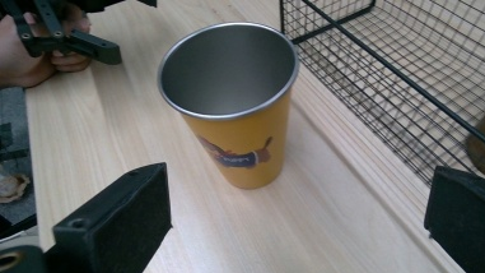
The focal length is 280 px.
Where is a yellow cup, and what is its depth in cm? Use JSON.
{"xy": [227, 73], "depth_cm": 21.4}
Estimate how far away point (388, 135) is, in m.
0.265
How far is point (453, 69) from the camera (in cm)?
30.4
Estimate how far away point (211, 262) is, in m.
0.215
